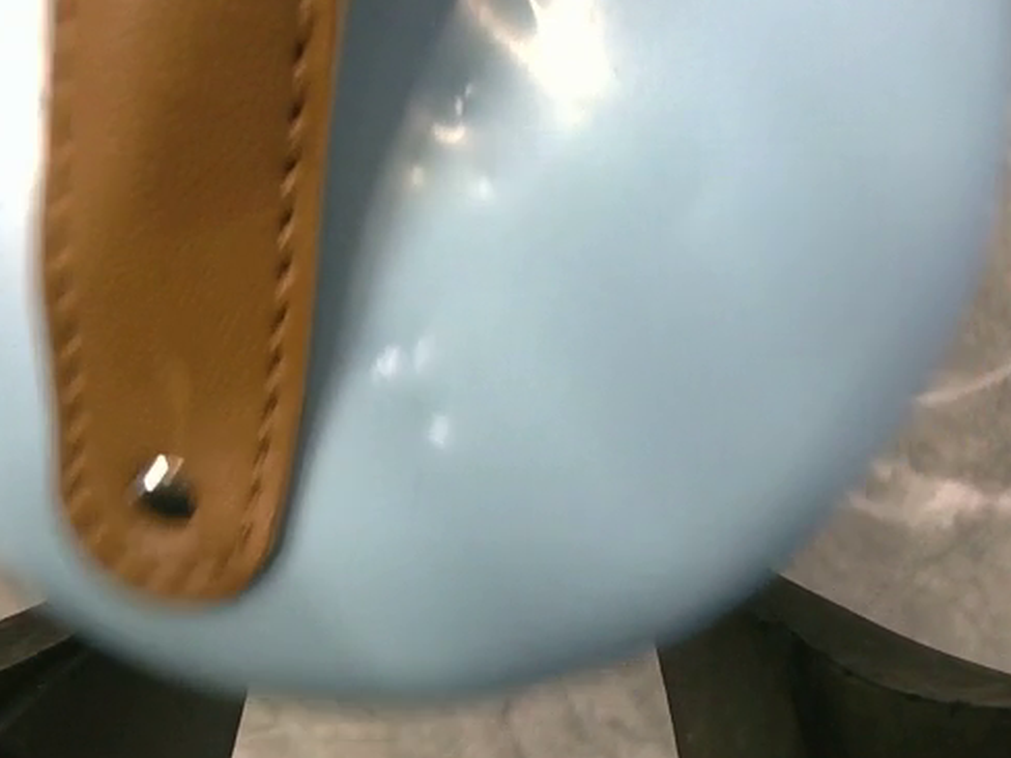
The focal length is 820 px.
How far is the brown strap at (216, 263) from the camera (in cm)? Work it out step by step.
True size: about 1.9 cm
Edge pixels: (40, 256), (314, 268)
Apparent size = sqrt((314 - 40)^2 + (268 - 256)^2) = 274 px
Depth = focal length * true size / apparent size = 820 * 1.9 / 274 = 5.7 cm
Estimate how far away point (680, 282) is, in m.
0.061
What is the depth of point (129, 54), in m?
0.052
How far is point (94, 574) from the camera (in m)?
0.067
